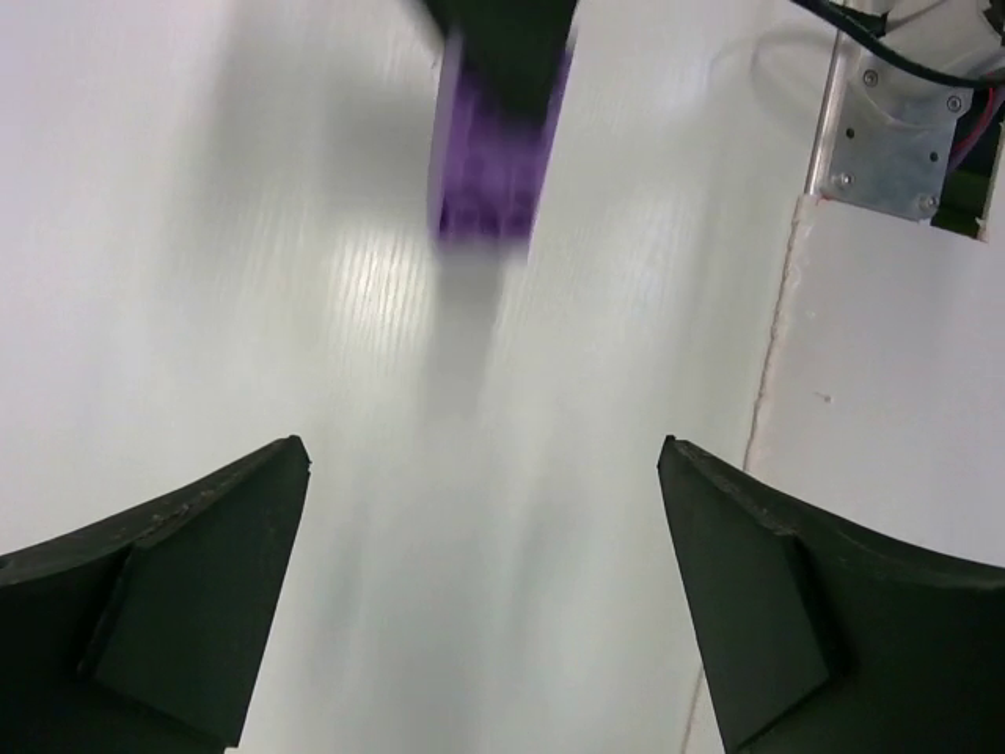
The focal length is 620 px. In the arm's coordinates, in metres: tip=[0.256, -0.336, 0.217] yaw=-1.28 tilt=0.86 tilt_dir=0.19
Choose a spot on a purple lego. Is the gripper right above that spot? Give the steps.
Purple lego: at (489, 173)
Where the gripper would land: (453, 405)
Offset right in the image ≈ 0.003 m
Offset up in the image ≈ 0.073 m
Image right, in the arm's axes = (cos(yaw), sin(yaw)) = (cos(-1.28), sin(-1.28)) = (0.287, -0.958)
Image up, in the arm's axes = (-sin(yaw), cos(yaw)) = (0.958, 0.287)
Move = offset right · image right + offset up · image up = 0.003 · (0.287, -0.958) + 0.073 · (0.958, 0.287) = (0.071, 0.018) m
Target = tip + move = (0.256, -0.336) + (0.071, 0.018) = (0.327, -0.318) m
Length of the move = √(0.071² + 0.018²) = 0.073 m
Lined up (within 0.02 m)? 0.073 ≥ 0.02, so no
